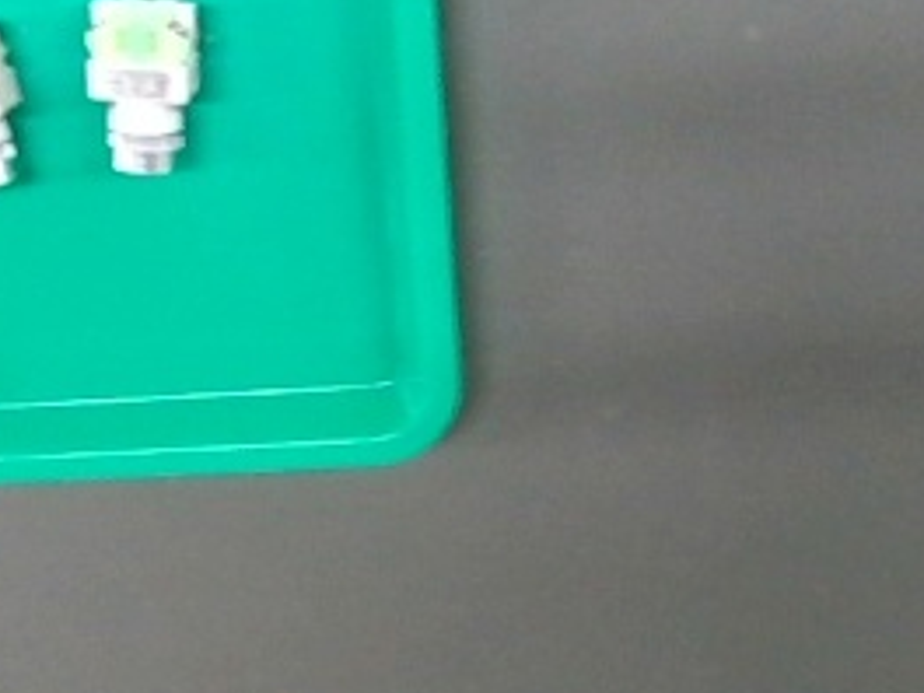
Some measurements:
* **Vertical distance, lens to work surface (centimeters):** 53.7
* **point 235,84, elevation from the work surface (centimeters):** 0.0
